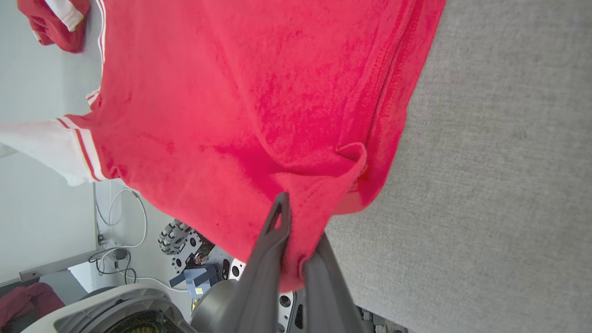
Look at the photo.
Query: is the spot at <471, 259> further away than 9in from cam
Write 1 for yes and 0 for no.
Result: 0
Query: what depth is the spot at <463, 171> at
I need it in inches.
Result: Around 5.2in.
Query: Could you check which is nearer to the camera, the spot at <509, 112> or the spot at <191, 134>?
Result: The spot at <509, 112>.
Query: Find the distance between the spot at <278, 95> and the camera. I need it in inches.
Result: Around 6.4in.
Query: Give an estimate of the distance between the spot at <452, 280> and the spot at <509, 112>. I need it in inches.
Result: Around 4.1in.
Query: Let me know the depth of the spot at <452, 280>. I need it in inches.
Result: Around 5.6in.
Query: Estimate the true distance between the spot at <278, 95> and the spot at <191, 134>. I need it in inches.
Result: Around 3.8in.
